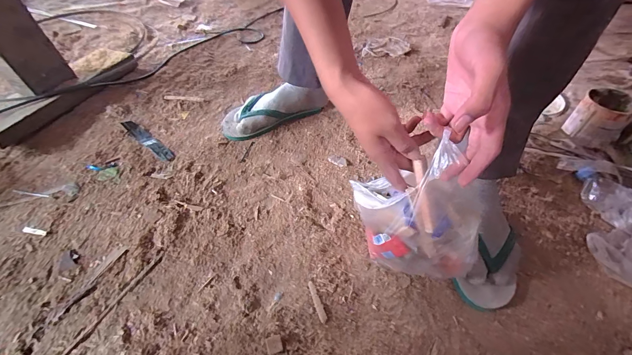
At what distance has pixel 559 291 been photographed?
1.683ft

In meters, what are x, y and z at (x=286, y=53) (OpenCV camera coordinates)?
(-0.065, -0.278, 0.647)

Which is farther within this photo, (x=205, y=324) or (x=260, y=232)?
(x=260, y=232)

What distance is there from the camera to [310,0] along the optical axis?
12.80 inches

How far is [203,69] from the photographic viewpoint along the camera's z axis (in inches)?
36.13

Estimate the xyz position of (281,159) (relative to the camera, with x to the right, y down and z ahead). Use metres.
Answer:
(-0.084, -0.043, 0.703)

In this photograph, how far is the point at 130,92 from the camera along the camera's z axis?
80.6 cm

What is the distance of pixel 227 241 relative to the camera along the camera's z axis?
1.845 ft

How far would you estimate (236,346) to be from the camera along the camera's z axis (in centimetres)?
45.4

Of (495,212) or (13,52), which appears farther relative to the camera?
(13,52)

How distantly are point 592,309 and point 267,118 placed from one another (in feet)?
2.411

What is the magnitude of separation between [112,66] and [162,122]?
11.24 inches

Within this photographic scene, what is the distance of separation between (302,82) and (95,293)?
0.582 meters

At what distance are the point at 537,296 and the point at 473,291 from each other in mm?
129

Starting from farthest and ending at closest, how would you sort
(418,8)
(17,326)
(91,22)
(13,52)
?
(418,8) > (91,22) > (13,52) > (17,326)

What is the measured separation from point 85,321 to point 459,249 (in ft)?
1.985

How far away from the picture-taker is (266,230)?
1.911 feet

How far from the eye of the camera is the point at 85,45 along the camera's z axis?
1.007 metres

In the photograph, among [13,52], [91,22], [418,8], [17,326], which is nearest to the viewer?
[17,326]

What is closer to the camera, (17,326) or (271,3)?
(17,326)

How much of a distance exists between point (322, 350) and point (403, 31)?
1120 millimetres

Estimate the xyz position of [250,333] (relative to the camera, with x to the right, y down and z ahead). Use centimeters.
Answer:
(-10.5, 25.1, 46.7)

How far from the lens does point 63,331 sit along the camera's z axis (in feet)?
1.535
